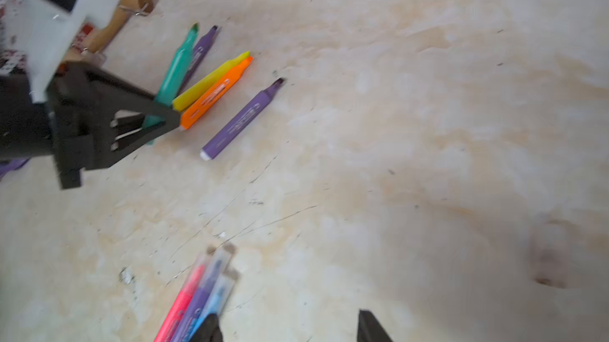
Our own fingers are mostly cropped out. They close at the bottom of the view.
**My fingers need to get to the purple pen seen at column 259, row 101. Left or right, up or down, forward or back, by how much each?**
It's 3.6 cm left, 1.3 cm up and 25.7 cm forward.

